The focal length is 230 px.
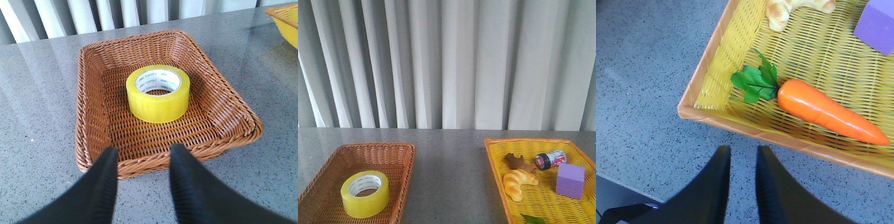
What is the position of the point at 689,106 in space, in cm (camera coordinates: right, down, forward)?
(-5.3, 0.0, 22.7)

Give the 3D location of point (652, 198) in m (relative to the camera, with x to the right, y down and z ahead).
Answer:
(-0.104, 0.106, 0.265)

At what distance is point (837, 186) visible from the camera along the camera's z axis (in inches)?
10.51

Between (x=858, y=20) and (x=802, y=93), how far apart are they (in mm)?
183

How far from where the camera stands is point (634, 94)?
31.8cm

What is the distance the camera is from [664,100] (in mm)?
314

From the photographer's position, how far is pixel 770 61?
32.6cm

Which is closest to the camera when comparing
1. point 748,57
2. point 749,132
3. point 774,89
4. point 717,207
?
point 717,207

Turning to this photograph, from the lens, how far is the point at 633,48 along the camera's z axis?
0.35 metres

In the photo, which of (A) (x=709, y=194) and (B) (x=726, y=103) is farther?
(B) (x=726, y=103)

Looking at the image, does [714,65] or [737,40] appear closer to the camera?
[714,65]

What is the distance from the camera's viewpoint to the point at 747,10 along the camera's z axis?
311mm

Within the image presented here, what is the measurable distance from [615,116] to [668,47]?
124mm

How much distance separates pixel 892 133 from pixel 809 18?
20.0 centimetres

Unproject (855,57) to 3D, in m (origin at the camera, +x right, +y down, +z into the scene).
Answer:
(0.160, -0.069, 0.331)

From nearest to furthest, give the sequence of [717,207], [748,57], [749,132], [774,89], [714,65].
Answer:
[717,207]
[749,132]
[714,65]
[774,89]
[748,57]

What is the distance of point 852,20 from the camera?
14.07 inches

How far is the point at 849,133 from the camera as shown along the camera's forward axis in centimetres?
26.7

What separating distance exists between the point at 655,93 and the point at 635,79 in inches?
1.50

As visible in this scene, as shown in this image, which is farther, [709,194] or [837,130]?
[837,130]

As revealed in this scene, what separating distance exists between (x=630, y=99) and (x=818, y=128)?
0.25 metres

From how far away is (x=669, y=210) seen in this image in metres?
0.06

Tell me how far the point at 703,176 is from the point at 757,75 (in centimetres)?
21.1
